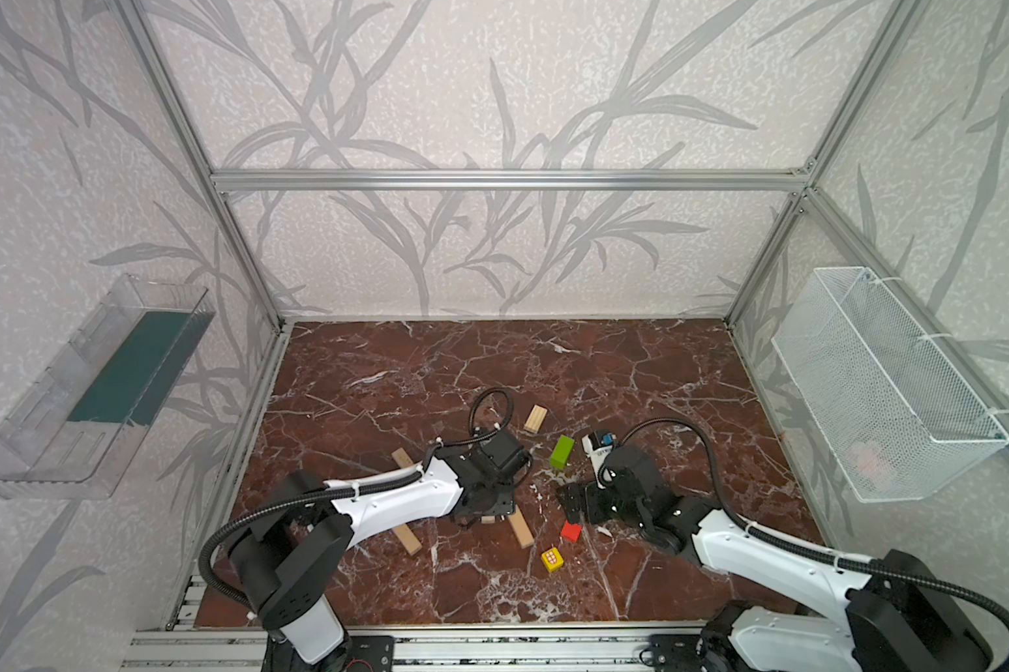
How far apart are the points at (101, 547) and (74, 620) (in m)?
0.097
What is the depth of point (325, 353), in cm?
117.4
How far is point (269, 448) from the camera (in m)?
1.003
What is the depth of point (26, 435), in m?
0.601
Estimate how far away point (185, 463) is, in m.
0.918
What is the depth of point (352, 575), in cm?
84.0
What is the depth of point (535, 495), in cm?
94.0
